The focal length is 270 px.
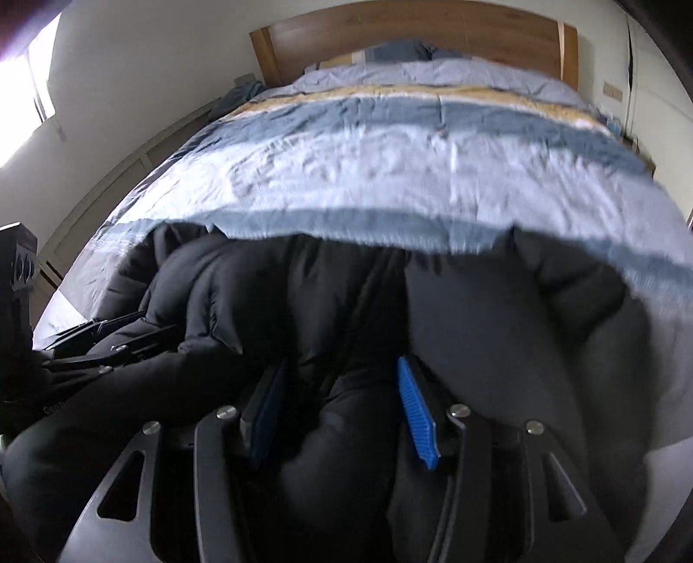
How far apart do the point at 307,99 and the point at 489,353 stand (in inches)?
43.19

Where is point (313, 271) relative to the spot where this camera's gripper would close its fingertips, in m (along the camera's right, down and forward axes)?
(-0.016, -0.047, 0.005)

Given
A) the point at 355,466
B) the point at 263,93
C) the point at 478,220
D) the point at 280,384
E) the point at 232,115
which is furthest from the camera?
the point at 263,93

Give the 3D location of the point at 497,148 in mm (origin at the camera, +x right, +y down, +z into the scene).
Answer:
(287, -265, 380)

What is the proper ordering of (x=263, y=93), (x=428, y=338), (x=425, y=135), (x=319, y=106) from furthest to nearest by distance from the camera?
(x=263, y=93) → (x=319, y=106) → (x=425, y=135) → (x=428, y=338)

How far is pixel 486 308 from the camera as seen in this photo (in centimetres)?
11.1

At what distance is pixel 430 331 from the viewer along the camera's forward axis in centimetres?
12.0

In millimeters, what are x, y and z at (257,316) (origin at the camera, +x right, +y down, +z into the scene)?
(-39, 11, 118)

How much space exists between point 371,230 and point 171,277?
21.4cm

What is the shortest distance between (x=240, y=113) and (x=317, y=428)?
131.2cm

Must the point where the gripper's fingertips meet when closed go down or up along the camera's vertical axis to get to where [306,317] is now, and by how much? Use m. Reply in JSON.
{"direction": "up", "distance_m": 0.025}

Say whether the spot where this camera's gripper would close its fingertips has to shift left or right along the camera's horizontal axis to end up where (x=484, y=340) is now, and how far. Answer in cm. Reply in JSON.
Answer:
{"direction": "right", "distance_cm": 6.2}

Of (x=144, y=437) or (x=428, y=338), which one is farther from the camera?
(x=428, y=338)

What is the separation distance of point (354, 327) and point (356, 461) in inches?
2.35

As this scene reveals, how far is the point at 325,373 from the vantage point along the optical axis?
11.4 cm

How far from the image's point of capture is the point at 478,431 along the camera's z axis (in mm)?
62

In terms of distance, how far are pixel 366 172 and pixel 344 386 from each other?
0.35m

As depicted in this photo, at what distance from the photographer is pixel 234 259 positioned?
13.4 cm

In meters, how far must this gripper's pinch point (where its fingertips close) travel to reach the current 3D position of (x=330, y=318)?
0.03

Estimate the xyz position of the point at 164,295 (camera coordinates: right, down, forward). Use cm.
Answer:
(-11.7, 0.3, 14.6)

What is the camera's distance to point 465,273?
0.423ft

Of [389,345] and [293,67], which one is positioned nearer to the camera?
[389,345]

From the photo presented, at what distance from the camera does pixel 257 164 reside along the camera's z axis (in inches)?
18.98

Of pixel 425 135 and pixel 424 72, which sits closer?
pixel 425 135

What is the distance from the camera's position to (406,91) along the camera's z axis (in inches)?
28.92

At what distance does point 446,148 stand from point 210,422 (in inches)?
19.50

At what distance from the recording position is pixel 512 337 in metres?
0.10
